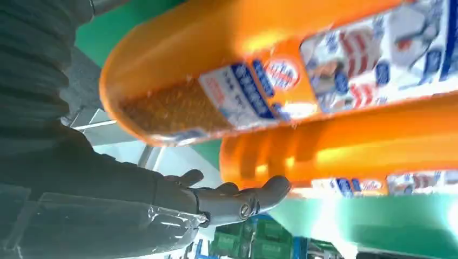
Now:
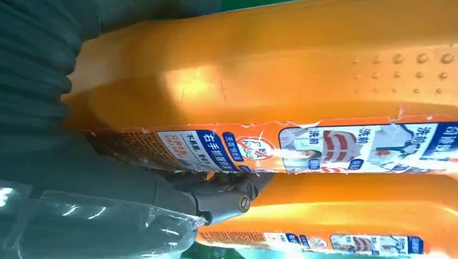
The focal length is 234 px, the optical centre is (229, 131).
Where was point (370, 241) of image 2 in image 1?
[433, 176]
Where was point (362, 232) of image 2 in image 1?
[423, 167]
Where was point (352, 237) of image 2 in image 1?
[413, 174]
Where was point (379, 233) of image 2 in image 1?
[444, 166]
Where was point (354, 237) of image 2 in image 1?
[415, 174]
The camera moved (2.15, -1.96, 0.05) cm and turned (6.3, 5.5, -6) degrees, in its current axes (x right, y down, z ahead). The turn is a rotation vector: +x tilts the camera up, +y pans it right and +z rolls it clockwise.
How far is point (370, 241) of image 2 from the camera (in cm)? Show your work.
Same point in image 1: (433, 176)
Lens distortion: small
Corrected for the turn = (433, 176) rotated by (-6.3, -5.5, 6) degrees = (395, 218)
Parallax in x = 395 - 370 = 25 px
Pixels from centre = 395 - 229 = 166 px
Depth = (focal length * move right - pixels from centre * move ahead) / parallax = (234 * 2.15 - 166 * 0.05) / 25 = (503.1 - 8.3) / 25 = 494.8 / 25 = 19.8 cm
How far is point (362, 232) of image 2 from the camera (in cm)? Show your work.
Same point in image 1: (423, 167)
Lens distortion: small
Corrected for the turn = (423, 167) rotated by (-6.3, -5.5, 6) degrees = (387, 209)
Parallax in x = 387 - 362 = 25 px
Pixels from centre = 387 - 229 = 158 px
Depth = (focal length * move right - pixels from centre * move ahead) / parallax = (234 * 2.15 - 158 * 0.05) / 25 = (503.1 - 7.9) / 25 = 495.2 / 25 = 19.8 cm
